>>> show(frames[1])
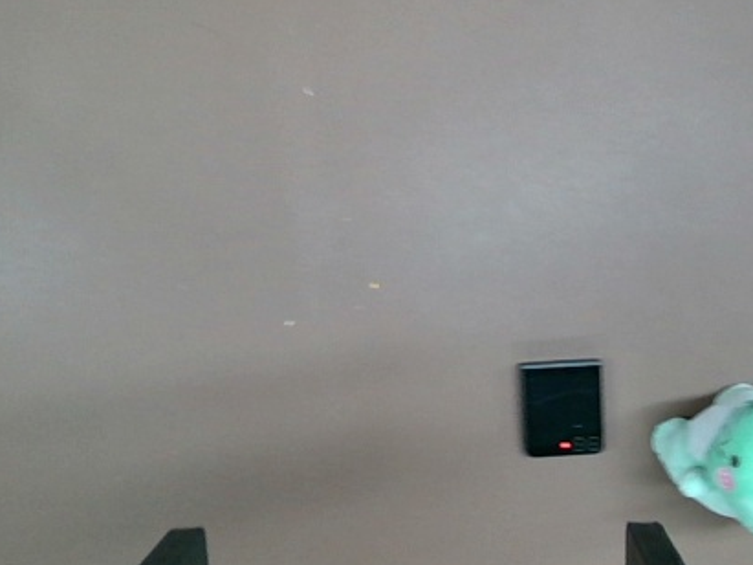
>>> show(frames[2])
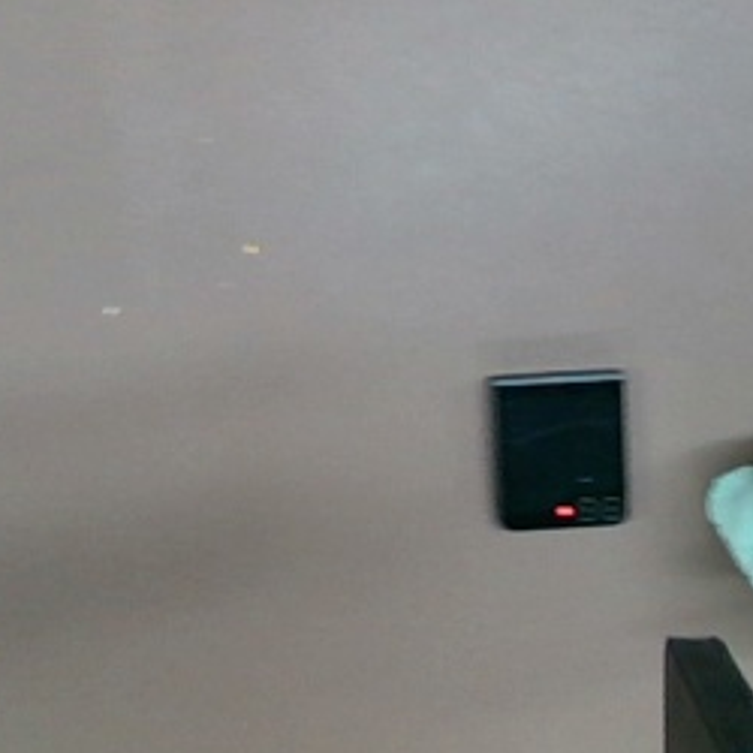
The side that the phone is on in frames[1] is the right.
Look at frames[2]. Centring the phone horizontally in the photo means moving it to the left.
